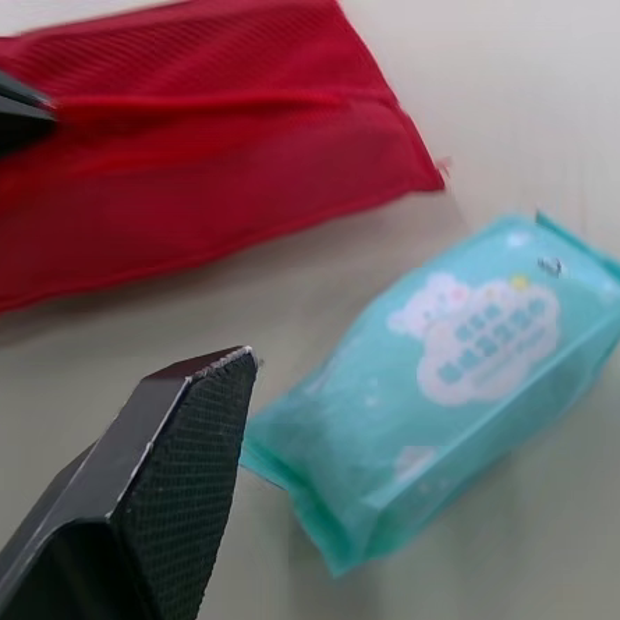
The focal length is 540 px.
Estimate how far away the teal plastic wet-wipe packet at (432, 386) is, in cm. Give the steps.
Real span ≈ 9.8 cm
Opposite edges: (292, 503), (597, 250)
Span in pixels = sqrt((597 - 292)^2 + (503 - 250)^2) = 396 px
Distance = focal length * real span / span in pixels = 540 * 9.8 / 396 = 13.4 cm
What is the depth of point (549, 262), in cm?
13.3
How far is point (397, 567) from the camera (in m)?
0.118
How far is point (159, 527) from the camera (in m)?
0.063
